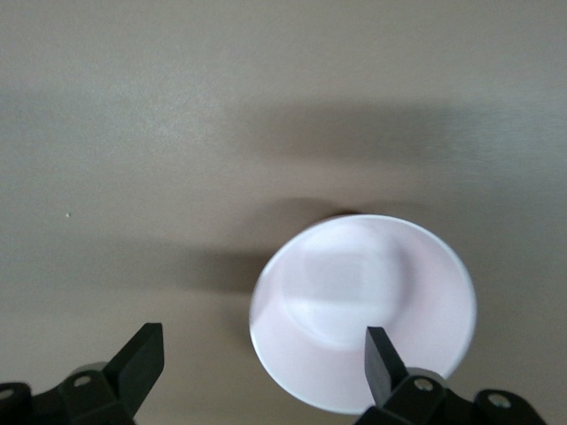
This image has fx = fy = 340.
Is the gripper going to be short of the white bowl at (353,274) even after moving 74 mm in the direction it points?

No

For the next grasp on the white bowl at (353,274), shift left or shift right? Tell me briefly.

Should be right.

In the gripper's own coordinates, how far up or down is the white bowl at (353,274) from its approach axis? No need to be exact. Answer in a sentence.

It's 22 mm up.

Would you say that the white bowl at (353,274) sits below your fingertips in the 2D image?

No.

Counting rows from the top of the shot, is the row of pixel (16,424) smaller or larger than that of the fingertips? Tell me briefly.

The row number is larger for pixel (16,424).

